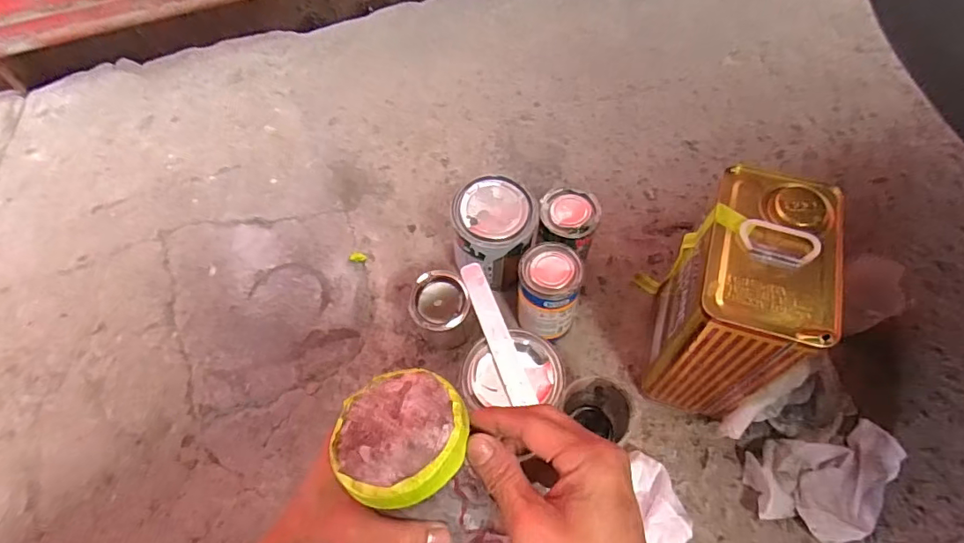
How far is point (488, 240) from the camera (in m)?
0.618
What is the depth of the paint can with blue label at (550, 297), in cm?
62.8
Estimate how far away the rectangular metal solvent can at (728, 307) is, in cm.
54.3
